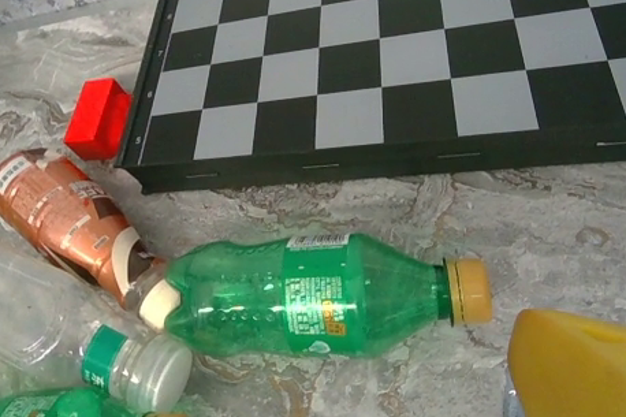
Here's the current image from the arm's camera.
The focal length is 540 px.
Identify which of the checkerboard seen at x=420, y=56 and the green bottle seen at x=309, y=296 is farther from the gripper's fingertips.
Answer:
checkerboard
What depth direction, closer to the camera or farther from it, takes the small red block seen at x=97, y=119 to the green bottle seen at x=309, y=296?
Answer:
closer
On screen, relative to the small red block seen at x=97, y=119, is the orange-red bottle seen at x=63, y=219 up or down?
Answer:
down
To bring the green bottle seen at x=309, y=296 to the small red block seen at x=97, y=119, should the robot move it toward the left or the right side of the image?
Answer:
left
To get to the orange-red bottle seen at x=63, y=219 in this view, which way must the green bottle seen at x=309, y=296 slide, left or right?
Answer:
left
